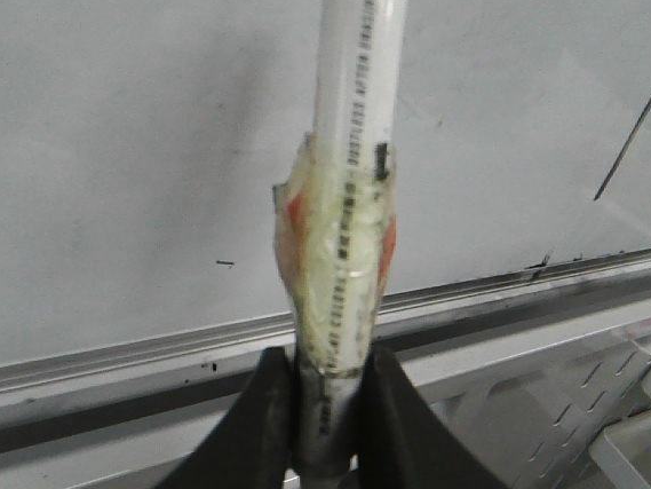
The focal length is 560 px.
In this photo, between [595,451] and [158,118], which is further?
[595,451]

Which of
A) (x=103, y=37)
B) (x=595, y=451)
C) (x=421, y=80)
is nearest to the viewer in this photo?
(x=103, y=37)

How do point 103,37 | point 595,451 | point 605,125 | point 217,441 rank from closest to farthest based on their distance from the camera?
point 217,441 < point 103,37 < point 605,125 < point 595,451

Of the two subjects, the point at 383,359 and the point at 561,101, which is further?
the point at 561,101

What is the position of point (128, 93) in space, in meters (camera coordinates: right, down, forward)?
(-0.040, -0.031, 0.114)

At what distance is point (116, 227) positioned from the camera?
0.132 m

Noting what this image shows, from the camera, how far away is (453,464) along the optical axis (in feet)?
0.247

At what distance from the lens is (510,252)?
220mm

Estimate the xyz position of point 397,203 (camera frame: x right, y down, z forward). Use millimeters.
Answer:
(22, -13, 173)

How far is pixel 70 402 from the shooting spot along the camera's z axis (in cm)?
14.9

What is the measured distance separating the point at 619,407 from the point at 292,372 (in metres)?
0.456

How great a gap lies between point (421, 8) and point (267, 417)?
0.101 meters

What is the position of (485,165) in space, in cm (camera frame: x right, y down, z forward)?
(5.1, -2.5, 18.1)

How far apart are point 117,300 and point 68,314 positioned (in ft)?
0.038

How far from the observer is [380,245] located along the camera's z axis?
0.315 feet

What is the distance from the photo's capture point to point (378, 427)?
8.8 centimetres

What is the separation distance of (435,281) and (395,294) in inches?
0.70

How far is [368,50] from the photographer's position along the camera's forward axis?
85 mm

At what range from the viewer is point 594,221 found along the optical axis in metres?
0.238

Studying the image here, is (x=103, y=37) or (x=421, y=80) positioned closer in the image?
(x=103, y=37)

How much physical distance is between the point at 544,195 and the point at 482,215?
0.028m

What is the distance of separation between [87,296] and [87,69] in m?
0.058

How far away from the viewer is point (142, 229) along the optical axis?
0.443 feet
